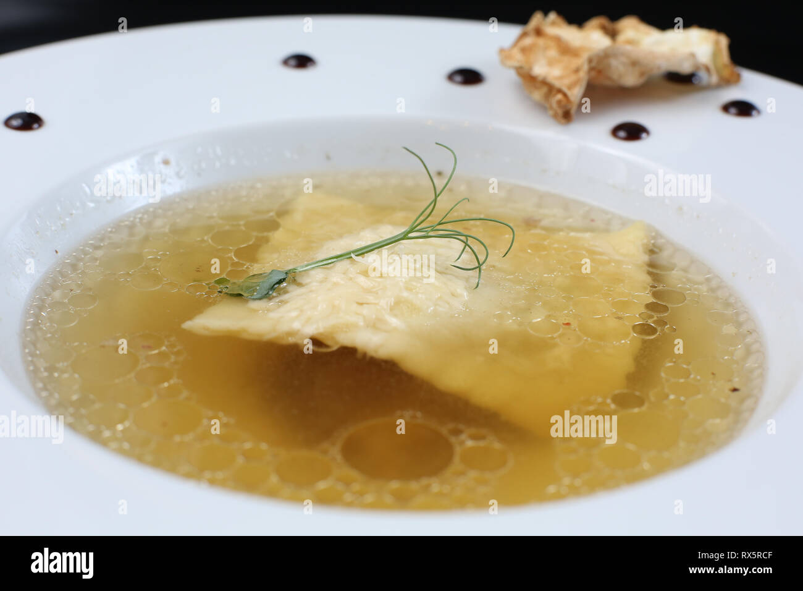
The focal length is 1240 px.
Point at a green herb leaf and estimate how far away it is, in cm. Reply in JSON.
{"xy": [409, 234], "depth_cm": 25.1}
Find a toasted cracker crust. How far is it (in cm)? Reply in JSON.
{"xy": [609, 56], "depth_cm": 27.9}
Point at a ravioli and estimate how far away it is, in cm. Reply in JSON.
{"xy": [456, 309], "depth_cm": 23.3}
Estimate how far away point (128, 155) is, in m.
0.265
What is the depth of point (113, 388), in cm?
21.5
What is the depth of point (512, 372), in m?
0.223
